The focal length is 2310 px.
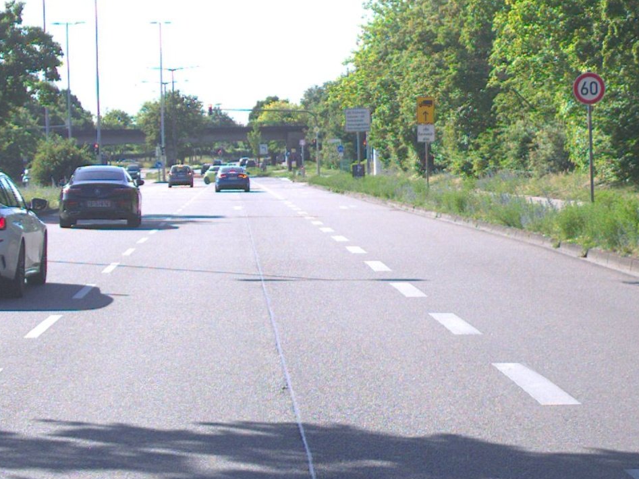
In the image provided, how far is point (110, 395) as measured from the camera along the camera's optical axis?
1505 centimetres

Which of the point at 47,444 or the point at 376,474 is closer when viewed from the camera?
the point at 376,474

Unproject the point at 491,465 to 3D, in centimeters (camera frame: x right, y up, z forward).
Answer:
(86, -113, 1161)

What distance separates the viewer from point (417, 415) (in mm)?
13790

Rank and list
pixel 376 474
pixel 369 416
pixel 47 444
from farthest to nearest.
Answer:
pixel 369 416, pixel 47 444, pixel 376 474

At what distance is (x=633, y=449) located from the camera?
1222 cm

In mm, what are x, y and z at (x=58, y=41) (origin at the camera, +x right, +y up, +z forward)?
(-8125, 6124, 72004)

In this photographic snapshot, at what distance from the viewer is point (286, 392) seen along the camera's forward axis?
1509 centimetres

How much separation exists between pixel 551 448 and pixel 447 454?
578 millimetres

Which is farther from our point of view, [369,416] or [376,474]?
[369,416]

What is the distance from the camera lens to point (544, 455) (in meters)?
12.0

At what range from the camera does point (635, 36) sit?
4581 centimetres

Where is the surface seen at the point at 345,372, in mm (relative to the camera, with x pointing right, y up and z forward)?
(184, -943, 16519)

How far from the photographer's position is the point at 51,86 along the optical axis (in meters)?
71.4

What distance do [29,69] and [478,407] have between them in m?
52.9

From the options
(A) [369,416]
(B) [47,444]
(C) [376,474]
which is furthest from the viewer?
(A) [369,416]

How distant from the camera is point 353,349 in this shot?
1861 centimetres

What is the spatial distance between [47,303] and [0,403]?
10.1m

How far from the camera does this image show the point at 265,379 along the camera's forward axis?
16068 millimetres

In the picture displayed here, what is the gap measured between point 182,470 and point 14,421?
95.3 inches

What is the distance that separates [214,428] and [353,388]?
7.56ft

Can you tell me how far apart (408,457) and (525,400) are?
2892 millimetres
